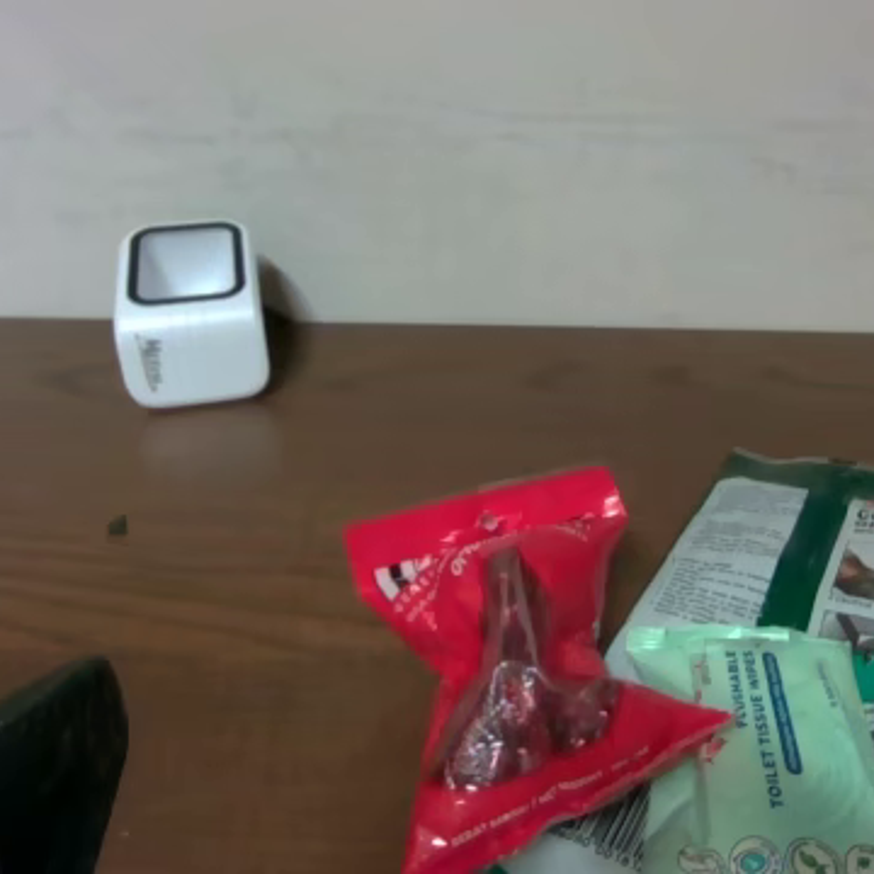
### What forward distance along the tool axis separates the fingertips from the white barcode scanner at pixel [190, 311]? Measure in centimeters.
38.7

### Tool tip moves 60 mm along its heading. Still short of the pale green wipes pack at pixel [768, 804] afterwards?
Yes.

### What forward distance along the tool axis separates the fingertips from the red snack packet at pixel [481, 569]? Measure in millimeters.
155

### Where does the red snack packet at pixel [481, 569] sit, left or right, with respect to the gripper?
left

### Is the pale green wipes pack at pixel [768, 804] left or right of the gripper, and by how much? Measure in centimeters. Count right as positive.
7.3

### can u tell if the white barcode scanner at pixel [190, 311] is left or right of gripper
left

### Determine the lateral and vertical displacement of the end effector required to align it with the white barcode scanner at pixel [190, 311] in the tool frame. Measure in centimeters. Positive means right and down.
[-19.5, 5.8]

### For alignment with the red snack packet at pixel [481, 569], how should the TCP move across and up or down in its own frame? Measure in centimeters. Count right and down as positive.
[-1.1, 8.3]

